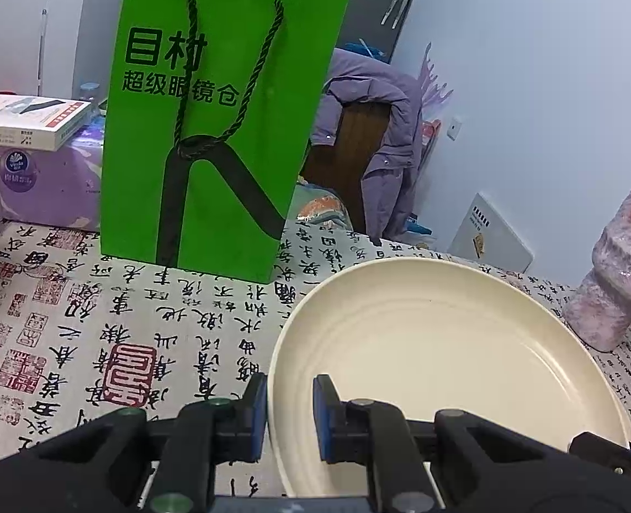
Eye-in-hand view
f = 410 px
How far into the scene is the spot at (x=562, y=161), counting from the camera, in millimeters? About 1109 mm
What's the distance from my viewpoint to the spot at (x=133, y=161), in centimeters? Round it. About 33 cm
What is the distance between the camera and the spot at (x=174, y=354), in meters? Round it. About 0.30 m
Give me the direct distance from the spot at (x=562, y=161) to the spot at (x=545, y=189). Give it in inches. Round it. About 4 in
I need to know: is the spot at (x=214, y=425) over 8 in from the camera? No
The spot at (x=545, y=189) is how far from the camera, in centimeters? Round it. About 117 cm
